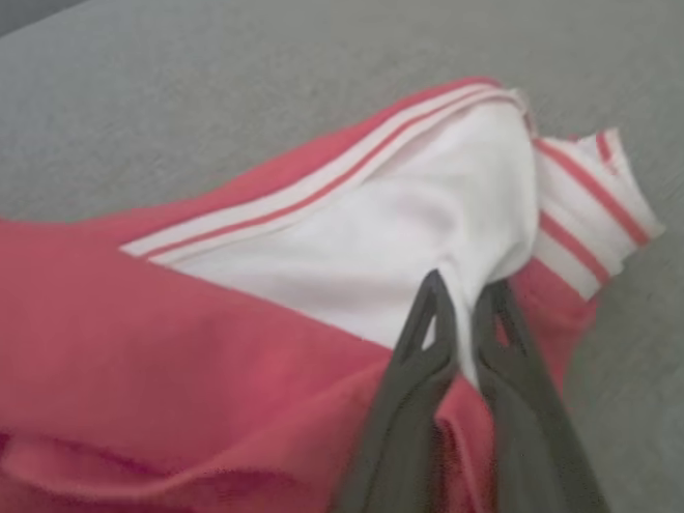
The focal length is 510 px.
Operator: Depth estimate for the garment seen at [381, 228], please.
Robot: 0.13 meters
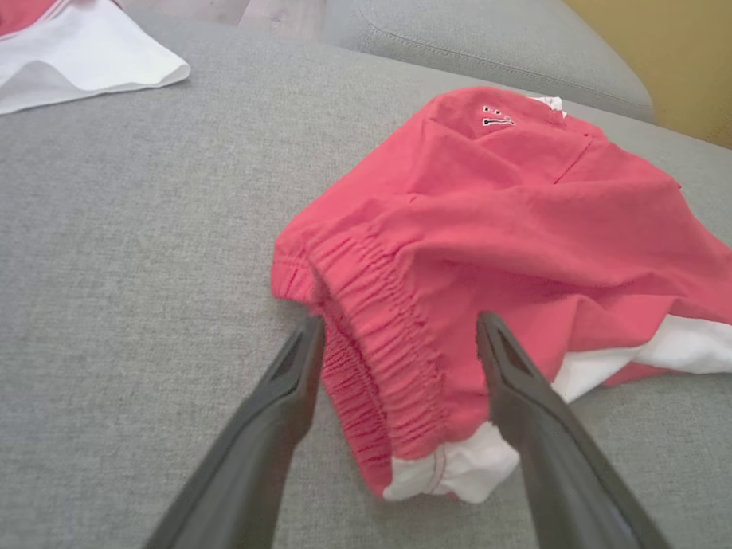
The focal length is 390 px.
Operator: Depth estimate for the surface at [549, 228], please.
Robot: 0.18 meters
